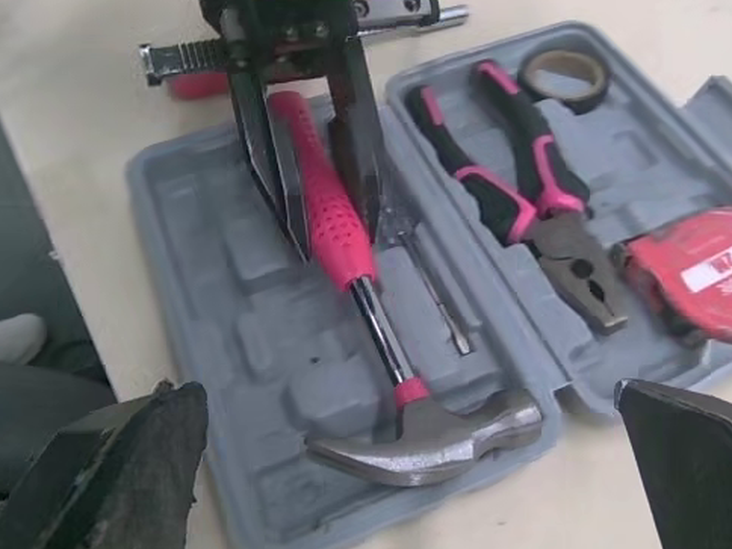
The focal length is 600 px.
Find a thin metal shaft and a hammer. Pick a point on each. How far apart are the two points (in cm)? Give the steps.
Thin metal shaft: at (397, 363), depth ≈ 21.8 cm
Hammer: at (437, 446), depth ≈ 19.7 cm
Offset in the image plane ≈ 3.0 cm
Depth offset = 21.8 - 19.7 = 2.1 cm
Straight-line distance = √(offset in the image plane² + depth offset²) = √(3.0² + 2.1²) = 3.7 cm
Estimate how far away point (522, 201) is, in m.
0.249
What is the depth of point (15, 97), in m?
0.316
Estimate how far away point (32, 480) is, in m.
0.063
